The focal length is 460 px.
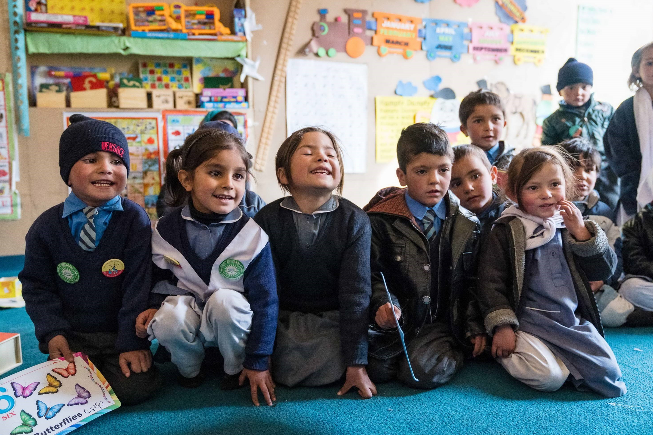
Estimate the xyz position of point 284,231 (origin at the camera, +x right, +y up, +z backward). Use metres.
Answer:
(-0.12, -0.04, -1.34)

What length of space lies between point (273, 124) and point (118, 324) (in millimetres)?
1835

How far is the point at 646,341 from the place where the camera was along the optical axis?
159 centimetres

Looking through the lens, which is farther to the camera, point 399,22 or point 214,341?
point 399,22

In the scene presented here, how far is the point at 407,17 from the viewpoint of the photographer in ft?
10.0

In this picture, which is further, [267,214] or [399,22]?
[399,22]

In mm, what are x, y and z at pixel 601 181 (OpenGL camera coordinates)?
(1451, 191, -2404)

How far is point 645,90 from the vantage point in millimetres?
2243

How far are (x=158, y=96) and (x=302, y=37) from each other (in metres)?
0.96

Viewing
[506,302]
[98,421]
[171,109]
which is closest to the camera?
[98,421]

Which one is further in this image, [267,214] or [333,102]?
[333,102]

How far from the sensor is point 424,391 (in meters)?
1.24

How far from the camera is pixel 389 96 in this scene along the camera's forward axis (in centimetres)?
310

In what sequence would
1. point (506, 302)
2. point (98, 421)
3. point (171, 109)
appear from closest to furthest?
point (98, 421) < point (506, 302) < point (171, 109)

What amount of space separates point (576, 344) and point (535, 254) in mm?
266

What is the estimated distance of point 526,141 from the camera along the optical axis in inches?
135

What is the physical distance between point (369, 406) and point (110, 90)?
2.29 metres

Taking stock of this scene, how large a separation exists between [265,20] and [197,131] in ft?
5.71

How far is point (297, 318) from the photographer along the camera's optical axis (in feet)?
4.40

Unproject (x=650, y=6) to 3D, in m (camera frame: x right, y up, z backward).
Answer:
(2.48, 1.62, -3.49)

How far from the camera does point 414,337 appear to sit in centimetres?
135

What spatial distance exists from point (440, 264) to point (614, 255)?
19.3 inches

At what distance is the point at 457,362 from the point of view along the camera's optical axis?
4.38ft
